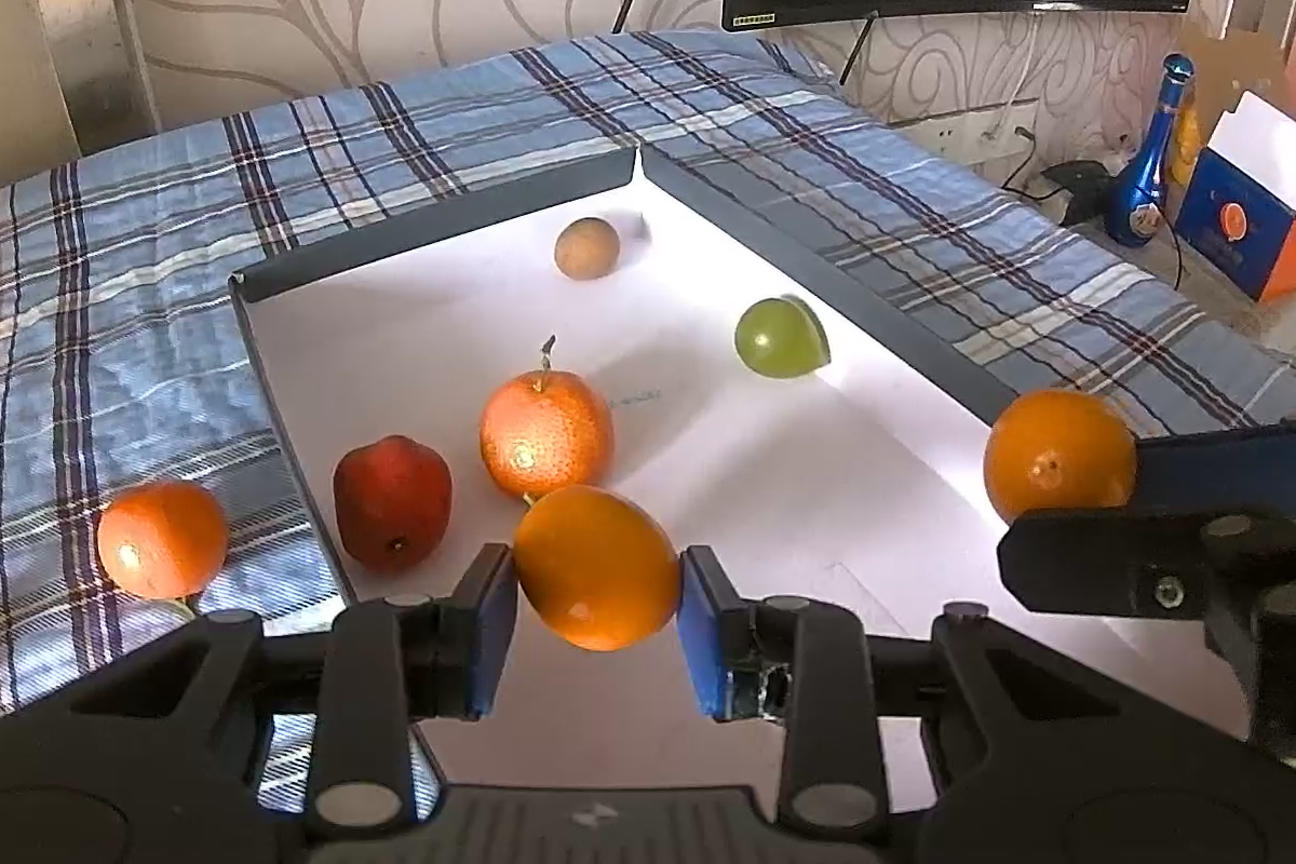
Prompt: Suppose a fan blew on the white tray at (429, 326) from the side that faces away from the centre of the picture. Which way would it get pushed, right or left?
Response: Right

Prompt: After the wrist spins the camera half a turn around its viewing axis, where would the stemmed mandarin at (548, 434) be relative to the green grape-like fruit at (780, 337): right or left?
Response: Right

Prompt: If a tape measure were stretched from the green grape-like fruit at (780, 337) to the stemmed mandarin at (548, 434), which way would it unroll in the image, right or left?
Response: Left

